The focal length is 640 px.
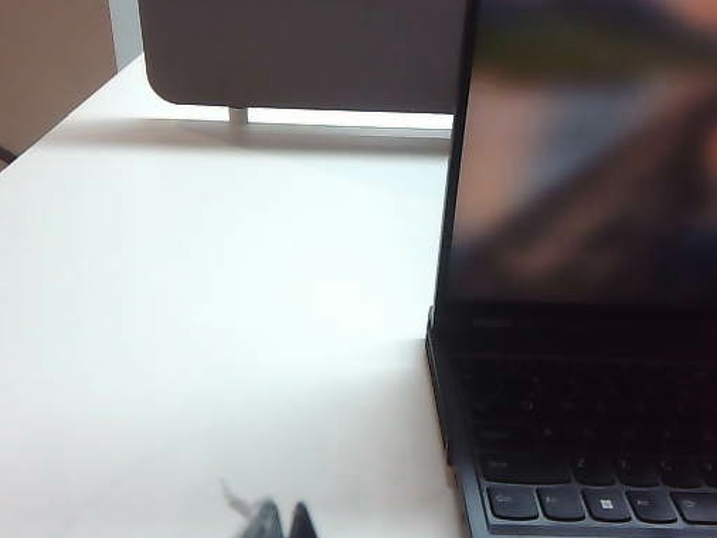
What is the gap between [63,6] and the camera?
2.35 metres

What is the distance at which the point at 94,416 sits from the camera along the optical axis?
0.33 metres

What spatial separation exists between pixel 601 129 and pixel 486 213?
0.230 feet

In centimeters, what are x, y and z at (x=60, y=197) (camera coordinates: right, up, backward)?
(-26.4, 6.3, -56.8)

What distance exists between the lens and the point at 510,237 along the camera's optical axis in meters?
0.35

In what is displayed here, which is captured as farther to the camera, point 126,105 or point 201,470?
point 126,105

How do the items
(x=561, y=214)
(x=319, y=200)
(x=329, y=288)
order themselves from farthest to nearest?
(x=319, y=200) > (x=329, y=288) > (x=561, y=214)

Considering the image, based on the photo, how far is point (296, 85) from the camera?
73.7 cm

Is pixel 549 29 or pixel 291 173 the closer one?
pixel 549 29

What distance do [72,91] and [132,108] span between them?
1.98 meters

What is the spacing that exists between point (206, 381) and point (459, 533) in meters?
0.16

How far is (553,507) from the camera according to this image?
0.880 ft

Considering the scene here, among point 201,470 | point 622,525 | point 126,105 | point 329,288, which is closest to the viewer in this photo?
point 622,525

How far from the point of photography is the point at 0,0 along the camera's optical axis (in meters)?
2.48

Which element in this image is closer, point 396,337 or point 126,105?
point 396,337

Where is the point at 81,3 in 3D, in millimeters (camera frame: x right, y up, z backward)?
(-989, 949, -2300)

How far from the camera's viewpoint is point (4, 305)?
0.41 metres

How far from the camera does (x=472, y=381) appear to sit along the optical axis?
13.36 inches

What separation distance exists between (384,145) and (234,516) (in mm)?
529

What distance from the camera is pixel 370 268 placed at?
480mm

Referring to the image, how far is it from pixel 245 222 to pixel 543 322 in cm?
26.9

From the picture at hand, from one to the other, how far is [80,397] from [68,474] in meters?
0.06

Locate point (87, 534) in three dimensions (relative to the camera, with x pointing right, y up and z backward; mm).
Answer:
(-112, -110, -266)
